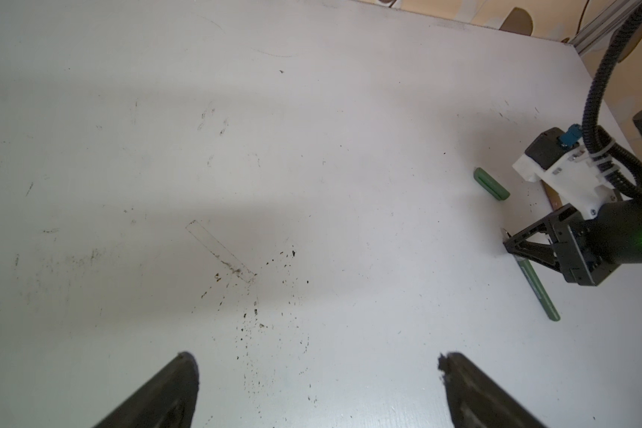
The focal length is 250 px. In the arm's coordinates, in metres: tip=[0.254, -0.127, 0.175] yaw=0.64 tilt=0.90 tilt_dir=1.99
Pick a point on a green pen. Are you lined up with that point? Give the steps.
Green pen: at (523, 263)
Spot straight below the gripper: (274, 350)
Offset right in the picture ≈ 0.330 m
Offset up in the picture ≈ 0.096 m
Picture right, in the arm's axes = (cos(yaw), sin(yaw)) = (cos(0.64), sin(0.64)) = (0.802, 0.597)
Picture up, in the arm's axes = (-sin(yaw), cos(yaw)) = (-0.597, 0.802)
Move = offset right * picture right + offset up * picture up = 0.330 * (0.802, 0.597) + 0.096 * (-0.597, 0.802) = (0.207, 0.274) m
Goal = tip + move = (0.254, -0.127) + (0.207, 0.274) = (0.461, 0.147) m
Length of the move = sqrt(0.207^2 + 0.274^2) = 0.343 m
Lined up (within 0.02 m)? 0.343 >= 0.02, so no
